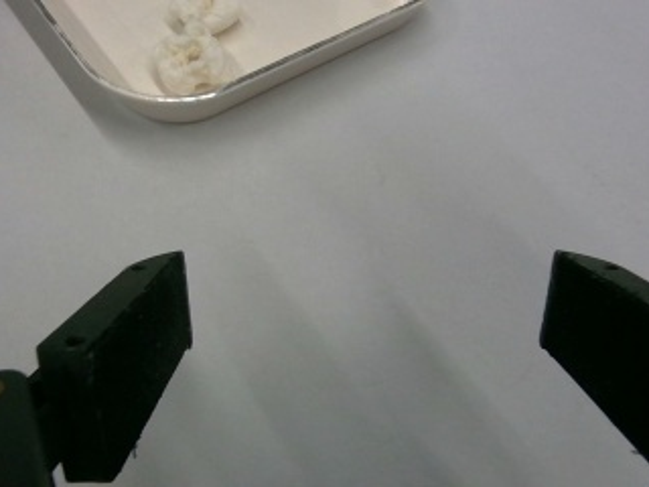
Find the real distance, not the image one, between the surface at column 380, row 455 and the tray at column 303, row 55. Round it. Somewhere around 13 cm.
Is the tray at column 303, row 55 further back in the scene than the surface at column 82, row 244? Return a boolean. True
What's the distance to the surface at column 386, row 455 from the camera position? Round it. It's 12 cm away.
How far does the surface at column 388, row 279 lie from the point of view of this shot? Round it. About 14 cm from the camera.
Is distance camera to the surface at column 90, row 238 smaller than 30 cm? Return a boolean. True
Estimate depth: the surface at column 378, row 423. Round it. About 12 cm.
